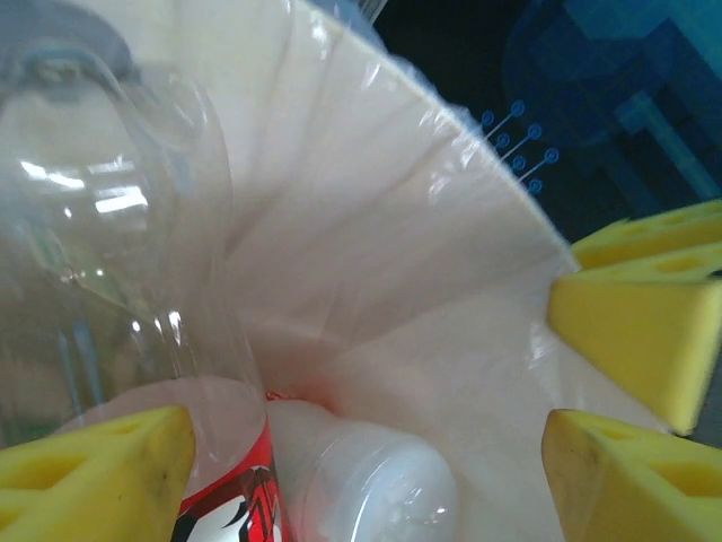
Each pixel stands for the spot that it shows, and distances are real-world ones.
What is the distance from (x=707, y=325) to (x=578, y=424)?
3.3 cm

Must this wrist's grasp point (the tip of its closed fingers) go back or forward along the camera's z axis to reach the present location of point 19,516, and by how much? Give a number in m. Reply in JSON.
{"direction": "back", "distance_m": 0.039}

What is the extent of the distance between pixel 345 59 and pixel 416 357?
0.11 m

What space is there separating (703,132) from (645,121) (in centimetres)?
5.2

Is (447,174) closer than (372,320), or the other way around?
(447,174)

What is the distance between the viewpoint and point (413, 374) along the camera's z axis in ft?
0.56

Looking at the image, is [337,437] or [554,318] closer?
[554,318]

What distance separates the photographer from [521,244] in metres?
0.13

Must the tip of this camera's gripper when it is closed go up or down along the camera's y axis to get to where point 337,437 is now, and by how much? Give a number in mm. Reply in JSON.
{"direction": "down", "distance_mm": 25}

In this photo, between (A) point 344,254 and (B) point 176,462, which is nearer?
(B) point 176,462

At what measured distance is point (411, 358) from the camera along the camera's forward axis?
0.17m

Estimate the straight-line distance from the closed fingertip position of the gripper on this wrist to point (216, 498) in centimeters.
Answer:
5.1

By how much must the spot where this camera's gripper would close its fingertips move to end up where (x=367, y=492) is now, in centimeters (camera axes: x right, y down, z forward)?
(0.1, 3.6, 4.4)

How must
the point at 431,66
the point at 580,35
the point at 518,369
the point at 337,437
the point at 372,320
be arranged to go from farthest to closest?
the point at 431,66, the point at 580,35, the point at 372,320, the point at 337,437, the point at 518,369

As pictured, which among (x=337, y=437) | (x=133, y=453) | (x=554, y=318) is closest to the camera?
(x=133, y=453)

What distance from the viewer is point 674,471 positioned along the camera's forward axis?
0.226ft

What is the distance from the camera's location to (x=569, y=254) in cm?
12.4

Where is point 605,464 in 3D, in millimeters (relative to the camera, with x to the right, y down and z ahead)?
(40, 31, 70)

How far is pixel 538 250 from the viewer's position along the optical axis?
0.410ft

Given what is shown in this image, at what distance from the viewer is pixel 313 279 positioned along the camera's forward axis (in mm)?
182

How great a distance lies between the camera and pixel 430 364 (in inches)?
6.51

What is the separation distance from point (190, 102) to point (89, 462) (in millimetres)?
105

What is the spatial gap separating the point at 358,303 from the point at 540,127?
1.503ft

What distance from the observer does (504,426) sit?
0.15 meters

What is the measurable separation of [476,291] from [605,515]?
0.08 meters

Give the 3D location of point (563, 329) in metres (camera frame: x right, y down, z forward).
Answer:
(0.052, 0.015, 0.112)

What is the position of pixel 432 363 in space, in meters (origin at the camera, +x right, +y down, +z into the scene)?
(0.027, 0.035, 0.165)
